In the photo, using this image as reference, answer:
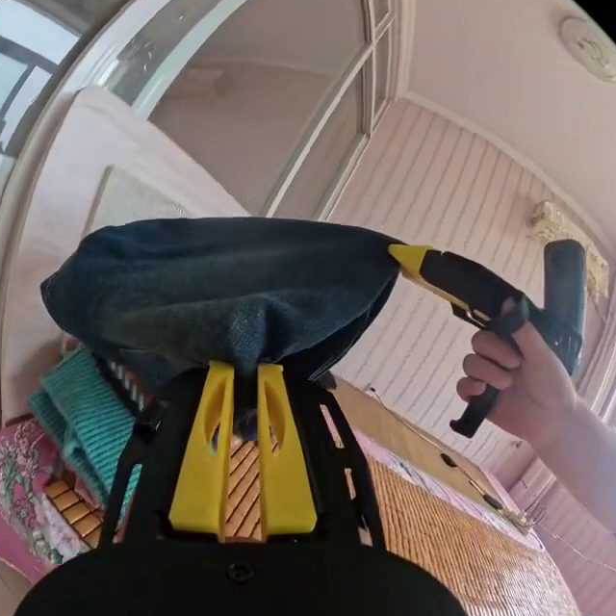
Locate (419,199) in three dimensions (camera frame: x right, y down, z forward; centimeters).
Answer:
(90.6, -87.9, 206.5)

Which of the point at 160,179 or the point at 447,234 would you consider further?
the point at 447,234

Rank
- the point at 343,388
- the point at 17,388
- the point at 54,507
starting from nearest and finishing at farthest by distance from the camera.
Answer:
the point at 54,507 < the point at 17,388 < the point at 343,388

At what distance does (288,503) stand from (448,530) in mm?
1136

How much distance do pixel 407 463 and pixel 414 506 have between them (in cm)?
41.0

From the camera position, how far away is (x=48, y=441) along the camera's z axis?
0.928 feet

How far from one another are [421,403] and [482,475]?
813 mm

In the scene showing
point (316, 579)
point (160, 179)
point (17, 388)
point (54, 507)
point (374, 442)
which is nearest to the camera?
point (316, 579)

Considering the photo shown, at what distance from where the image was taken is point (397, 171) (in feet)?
6.76

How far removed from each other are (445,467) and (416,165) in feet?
7.26

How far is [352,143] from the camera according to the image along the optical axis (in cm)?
192.2

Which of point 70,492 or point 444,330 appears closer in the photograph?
point 70,492

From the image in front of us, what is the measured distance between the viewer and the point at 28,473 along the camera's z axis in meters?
0.21

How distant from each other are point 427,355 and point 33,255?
2369 millimetres

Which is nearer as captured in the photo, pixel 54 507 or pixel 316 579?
pixel 316 579

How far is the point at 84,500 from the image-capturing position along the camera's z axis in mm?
243

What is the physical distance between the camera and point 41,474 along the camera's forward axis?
222 mm

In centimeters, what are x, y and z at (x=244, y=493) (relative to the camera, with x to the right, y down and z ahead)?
(-12.0, 38.4, 46.8)

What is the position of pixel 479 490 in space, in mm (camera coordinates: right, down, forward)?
(1201, 1094, 1347)

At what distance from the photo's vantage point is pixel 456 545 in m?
0.65

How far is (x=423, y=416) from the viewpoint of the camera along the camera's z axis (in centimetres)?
212.5

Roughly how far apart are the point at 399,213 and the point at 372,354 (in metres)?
1.14

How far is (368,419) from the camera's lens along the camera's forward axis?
1.53 meters
